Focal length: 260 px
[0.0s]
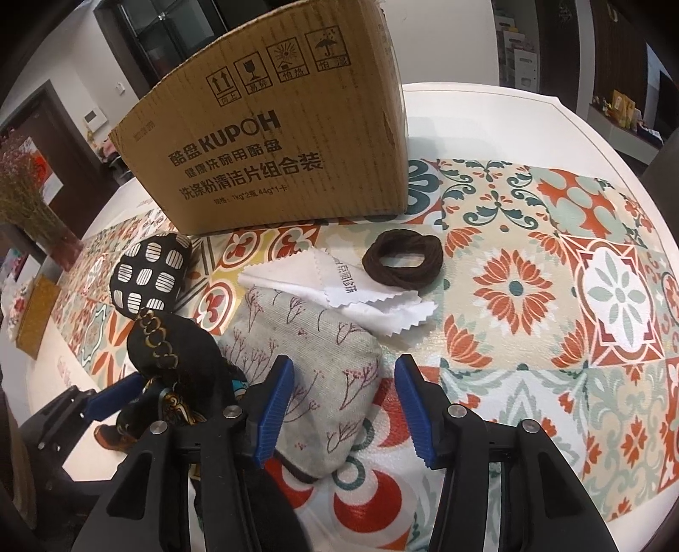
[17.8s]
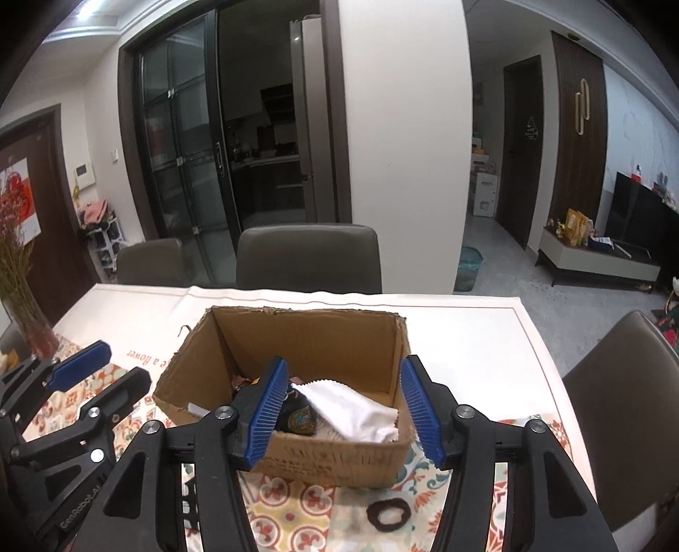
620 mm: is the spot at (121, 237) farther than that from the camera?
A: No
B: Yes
B: Yes
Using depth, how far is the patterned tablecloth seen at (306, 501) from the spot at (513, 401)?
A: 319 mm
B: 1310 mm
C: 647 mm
A: 319 mm
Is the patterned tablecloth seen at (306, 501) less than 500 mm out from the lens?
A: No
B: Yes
B: Yes
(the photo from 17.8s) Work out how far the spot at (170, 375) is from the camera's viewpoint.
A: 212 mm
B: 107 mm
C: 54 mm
A: 212 mm
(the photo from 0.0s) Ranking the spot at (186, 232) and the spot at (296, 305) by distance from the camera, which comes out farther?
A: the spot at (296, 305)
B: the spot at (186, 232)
B: the spot at (186, 232)
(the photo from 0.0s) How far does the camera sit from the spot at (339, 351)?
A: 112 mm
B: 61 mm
A: 112 mm
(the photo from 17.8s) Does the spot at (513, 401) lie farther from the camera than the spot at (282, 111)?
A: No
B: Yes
A: No
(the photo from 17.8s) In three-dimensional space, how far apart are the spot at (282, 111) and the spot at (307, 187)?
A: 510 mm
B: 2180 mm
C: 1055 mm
B: 2180 mm
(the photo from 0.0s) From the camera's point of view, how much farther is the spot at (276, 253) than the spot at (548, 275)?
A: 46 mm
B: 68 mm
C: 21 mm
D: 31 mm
B: 68 mm
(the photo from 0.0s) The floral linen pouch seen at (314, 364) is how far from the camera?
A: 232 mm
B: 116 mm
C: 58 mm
B: 116 mm
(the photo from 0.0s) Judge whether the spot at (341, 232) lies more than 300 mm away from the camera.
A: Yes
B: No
B: No
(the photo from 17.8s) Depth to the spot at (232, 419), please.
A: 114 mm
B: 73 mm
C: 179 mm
B: 73 mm
